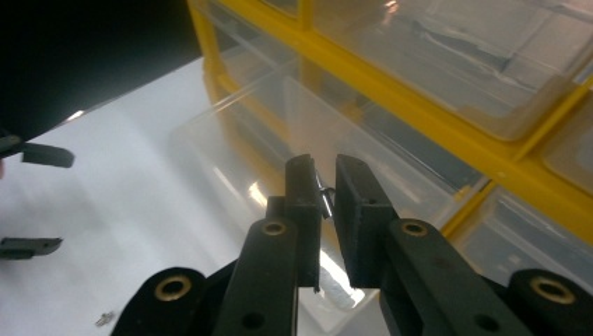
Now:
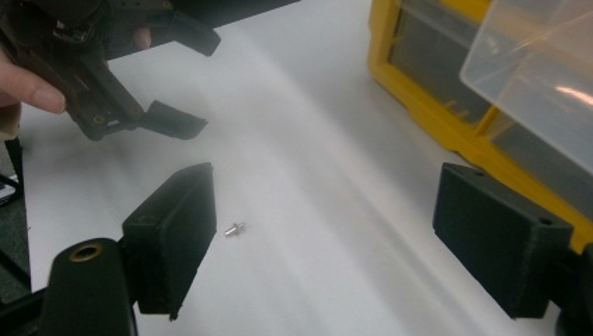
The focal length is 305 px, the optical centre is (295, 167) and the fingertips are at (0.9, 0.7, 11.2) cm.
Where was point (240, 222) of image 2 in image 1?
[109, 311]
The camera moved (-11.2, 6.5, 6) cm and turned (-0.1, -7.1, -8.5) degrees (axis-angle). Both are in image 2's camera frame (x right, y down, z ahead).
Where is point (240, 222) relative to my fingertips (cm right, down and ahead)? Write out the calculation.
In image 1: (109, 311)
Lens distortion: small
Without the rotation = (109, 311) rotated by (0.1, 7.1, 8.5) degrees = (140, 276)
Shift in x = 140 - 240 = -100 px
Pixels from centre = 140 - 295 = -155 px
Depth = (focal length * move right - pixels from centre * move ahead) / shift = (305 * (-11.2) - (-155) * 6) / (-100) = (-3416 - (-930)) / (-100) = -2486 / (-100) = 24.9 cm
Right of the camera = (x - centre x) * depth / focal length = (240 - 295) * 24.9 / 305 = -4.5 cm
Down from the camera = (y - centre y) * depth / focal length = (222 - 167) * 24.9 / 305 = 4.5 cm
From the fingertips = (right, down, depth) - fingertips = (-4.5, 4.5, 24.9) - (0.9, 0.7, 11.2) = (-5.4, 3.8, 13.7) cm
Between the fingers? no
